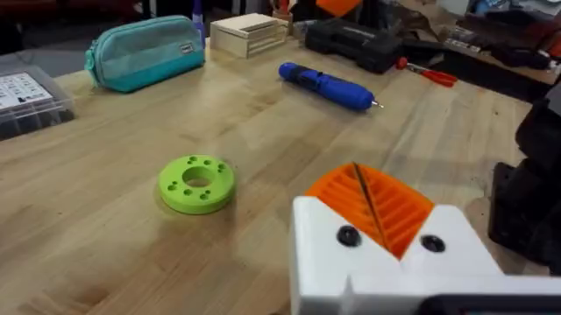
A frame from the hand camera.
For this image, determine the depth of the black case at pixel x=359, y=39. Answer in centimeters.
80.8 cm or so.
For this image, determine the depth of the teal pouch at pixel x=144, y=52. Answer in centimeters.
56.5 cm or so.
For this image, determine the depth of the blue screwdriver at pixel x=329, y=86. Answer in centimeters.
62.8 cm or so.
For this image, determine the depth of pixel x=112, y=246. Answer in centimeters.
31.6 cm or so.
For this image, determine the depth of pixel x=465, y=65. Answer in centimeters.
139.3 cm or so.
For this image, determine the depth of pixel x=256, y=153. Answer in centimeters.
47.1 cm or so.
